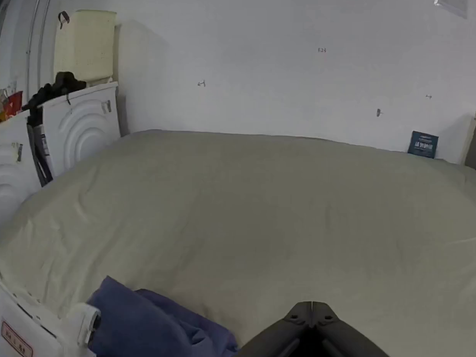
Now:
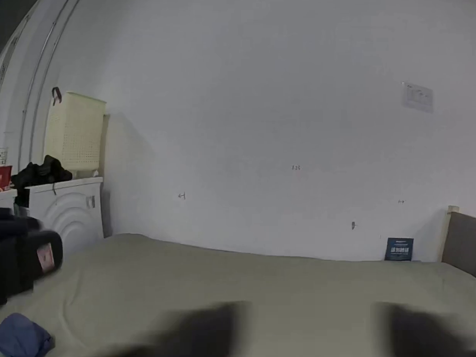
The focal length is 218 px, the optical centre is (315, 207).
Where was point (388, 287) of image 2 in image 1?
[411, 171]
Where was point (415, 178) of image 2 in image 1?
[444, 76]
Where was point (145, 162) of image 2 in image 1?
[162, 58]
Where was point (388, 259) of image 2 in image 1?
[411, 152]
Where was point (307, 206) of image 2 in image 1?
[332, 89]
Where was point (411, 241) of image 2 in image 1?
[435, 138]
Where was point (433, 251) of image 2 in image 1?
[457, 152]
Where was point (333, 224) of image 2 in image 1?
[358, 109]
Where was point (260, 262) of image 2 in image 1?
[282, 140]
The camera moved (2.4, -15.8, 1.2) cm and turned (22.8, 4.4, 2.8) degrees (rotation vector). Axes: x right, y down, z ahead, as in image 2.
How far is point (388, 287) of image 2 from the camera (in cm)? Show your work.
Match in image 1: (411, 171)
Lens distortion: too large to triangulate
Depth ≈ 83.4 cm
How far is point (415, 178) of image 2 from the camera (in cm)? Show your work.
Match in image 1: (444, 76)
Lens distortion: too large to triangulate
Depth ≈ 117.0 cm
